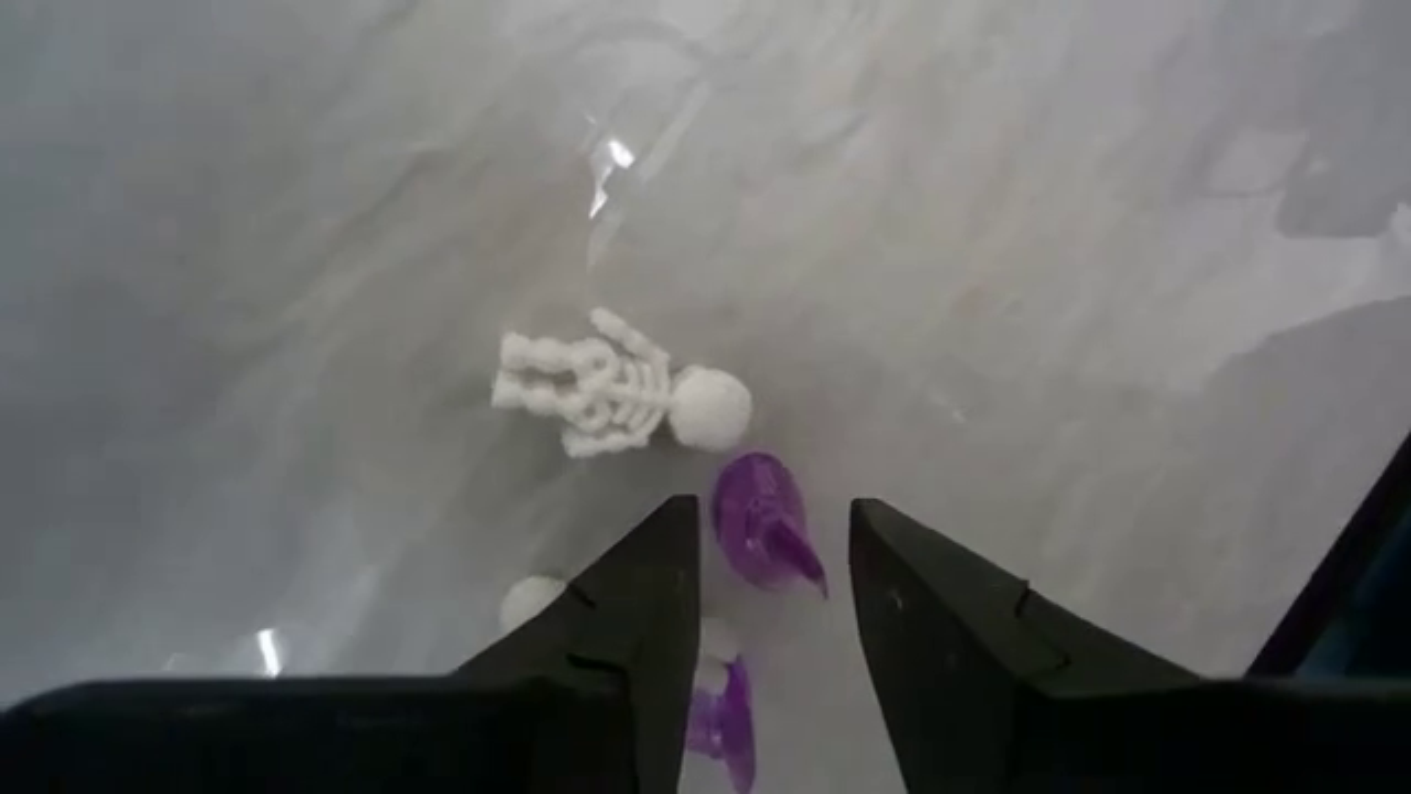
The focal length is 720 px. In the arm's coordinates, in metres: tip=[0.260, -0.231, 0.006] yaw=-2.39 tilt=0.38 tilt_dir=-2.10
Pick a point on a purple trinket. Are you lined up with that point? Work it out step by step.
Purple trinket: at (759, 519)
Going straight down, the gripper lands at: (778, 528)
Error right in the image ≈ -0.004 m
Error up in the image ≈ 0.002 m
Image right, in the arm's axes = (cos(yaw), sin(yaw)) = (cos(-2.39), sin(-2.39)) = (-0.731, -0.683)
Image up, in the arm's axes = (-sin(yaw), cos(yaw)) = (0.683, -0.731)
Move = error right × image right + error up × image up = -0.004 × (-0.731, -0.683) + 0.002 × (0.683, -0.731) = (0.004, 0.001) m
Goal = tip + move = (0.260, -0.231) + (0.004, 0.001) = (0.264, -0.230) m
Length of the move = √(0.004² + 0.001²) = 0.004 m
Lined up (within 0.02 m)? 0.004 < 0.02, so yes
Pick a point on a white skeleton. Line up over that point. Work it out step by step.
White skeleton: at (618, 395)
Going straight down, the gripper lands at: (778, 528)
Error right in the image ≈ -0.025 m
Error up in the image ≈ 0.023 m
Image right, in the arm's axes = (cos(yaw), sin(yaw)) = (cos(-2.39), sin(-2.39)) = (-0.731, -0.683)
Image up, in the arm's axes = (-sin(yaw), cos(yaw)) = (0.683, -0.731)
Move = error right × image right + error up × image up = -0.025 × (-0.731, -0.683) + 0.023 × (0.683, -0.731) = (0.034, 0.000) m
Goal = tip + move = (0.260, -0.231) + (0.034, 0.000) = (0.294, -0.231) m
Length of the move = √(0.034² + 0.000²) = 0.034 m
Lined up already (within 0.02 m)? 0.034 ≥ 0.02, so no
